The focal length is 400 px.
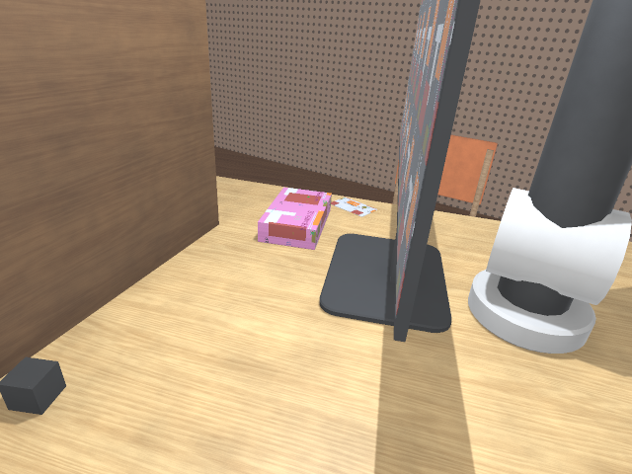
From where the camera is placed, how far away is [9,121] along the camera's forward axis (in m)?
0.344

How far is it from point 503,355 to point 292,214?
378mm

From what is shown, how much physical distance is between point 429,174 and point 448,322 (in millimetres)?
328

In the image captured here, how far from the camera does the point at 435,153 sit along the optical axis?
0.205m

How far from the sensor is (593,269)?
412 millimetres

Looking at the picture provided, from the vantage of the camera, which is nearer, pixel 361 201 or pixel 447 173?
pixel 361 201

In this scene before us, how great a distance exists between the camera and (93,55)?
0.405 meters

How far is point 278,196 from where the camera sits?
74.3cm

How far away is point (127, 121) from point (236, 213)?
1.012ft

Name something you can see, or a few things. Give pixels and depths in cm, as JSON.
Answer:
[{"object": "monitor", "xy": [369, 257], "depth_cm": 61.8}, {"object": "box", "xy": [295, 218], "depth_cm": 66.0}, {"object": "card", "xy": [354, 206], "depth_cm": 81.3}, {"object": "block", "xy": [33, 385], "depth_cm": 34.3}]

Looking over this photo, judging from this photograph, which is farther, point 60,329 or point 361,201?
point 361,201

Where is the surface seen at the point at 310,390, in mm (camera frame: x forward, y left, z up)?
(397, 5, -154)

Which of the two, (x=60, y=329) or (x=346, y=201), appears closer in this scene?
(x=60, y=329)

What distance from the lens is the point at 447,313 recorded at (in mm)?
504

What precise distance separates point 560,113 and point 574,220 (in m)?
0.115

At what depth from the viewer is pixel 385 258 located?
0.618 meters

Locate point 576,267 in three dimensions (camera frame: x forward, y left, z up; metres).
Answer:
(0.420, -0.276, -0.032)

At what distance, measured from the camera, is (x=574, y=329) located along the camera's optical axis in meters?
0.452
